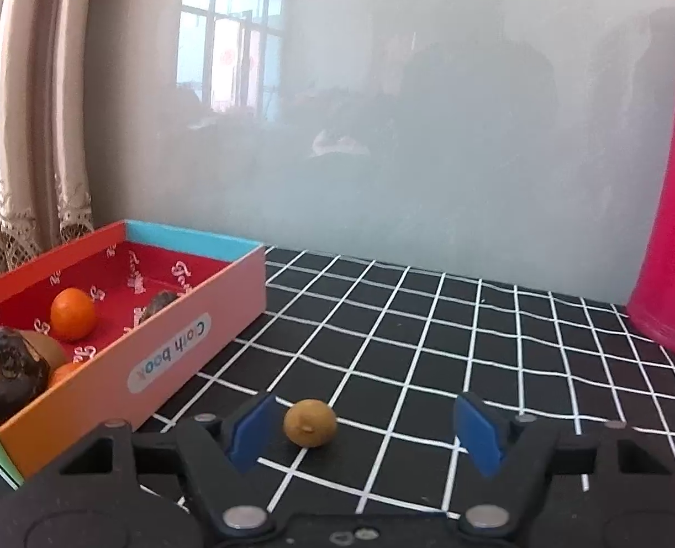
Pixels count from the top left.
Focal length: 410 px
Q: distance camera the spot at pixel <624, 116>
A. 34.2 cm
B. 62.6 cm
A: A. 34.2 cm
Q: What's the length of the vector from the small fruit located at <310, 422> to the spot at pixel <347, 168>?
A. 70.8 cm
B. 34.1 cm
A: B. 34.1 cm
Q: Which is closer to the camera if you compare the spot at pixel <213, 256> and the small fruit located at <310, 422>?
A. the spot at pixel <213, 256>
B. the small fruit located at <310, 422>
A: B. the small fruit located at <310, 422>
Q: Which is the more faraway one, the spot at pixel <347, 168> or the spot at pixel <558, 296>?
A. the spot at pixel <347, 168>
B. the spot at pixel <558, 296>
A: A. the spot at pixel <347, 168>
